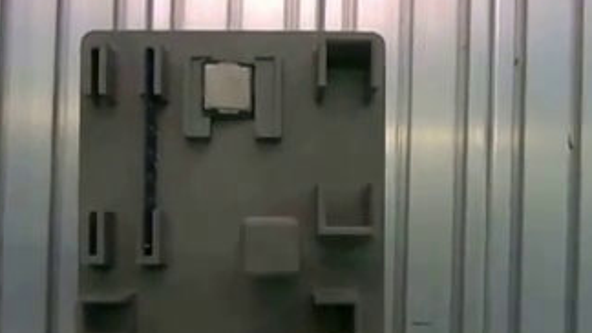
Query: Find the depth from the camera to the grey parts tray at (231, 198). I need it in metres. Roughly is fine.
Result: 0.49
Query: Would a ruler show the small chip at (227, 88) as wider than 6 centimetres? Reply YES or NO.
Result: NO
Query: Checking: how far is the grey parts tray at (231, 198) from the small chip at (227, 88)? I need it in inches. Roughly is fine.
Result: 3
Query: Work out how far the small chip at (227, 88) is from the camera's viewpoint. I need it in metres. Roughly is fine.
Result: 0.48
